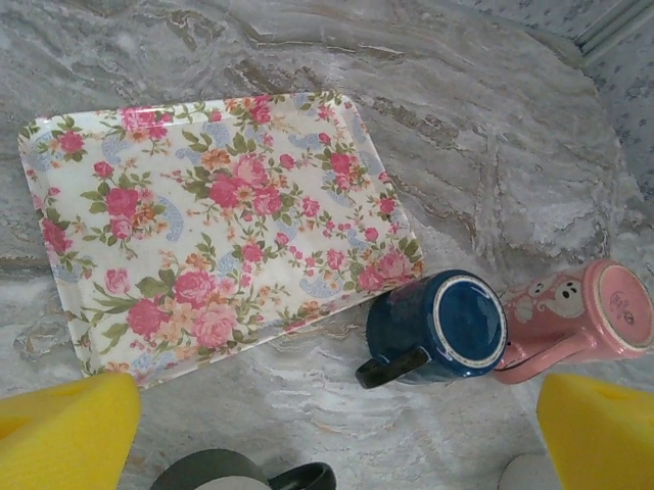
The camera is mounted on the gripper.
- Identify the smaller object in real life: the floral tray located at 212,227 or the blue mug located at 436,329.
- the blue mug
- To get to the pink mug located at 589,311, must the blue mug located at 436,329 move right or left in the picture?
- right
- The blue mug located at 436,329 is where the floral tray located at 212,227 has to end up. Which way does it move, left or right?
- right
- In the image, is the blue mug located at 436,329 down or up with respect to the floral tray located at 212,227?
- down
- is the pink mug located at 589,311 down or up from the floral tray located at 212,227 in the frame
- down
